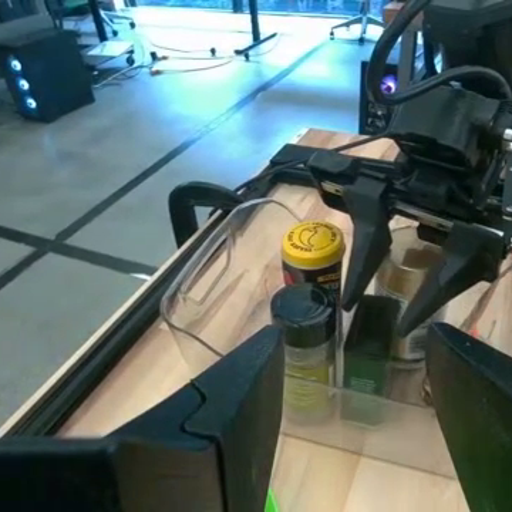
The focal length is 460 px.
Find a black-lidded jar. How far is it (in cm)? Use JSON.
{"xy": [303, 305], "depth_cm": 30.6}
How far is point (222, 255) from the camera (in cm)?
52.9
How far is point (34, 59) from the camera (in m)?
2.946
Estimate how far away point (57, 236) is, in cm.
207.1
